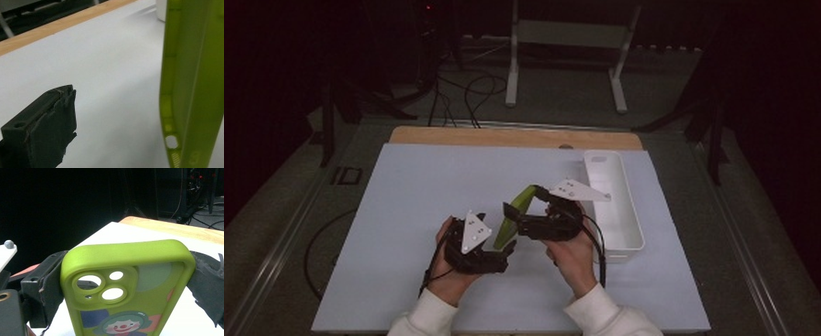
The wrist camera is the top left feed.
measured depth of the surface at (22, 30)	1.821 m
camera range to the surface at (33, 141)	0.067 m
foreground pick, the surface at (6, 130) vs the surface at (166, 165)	The surface at (6, 130)
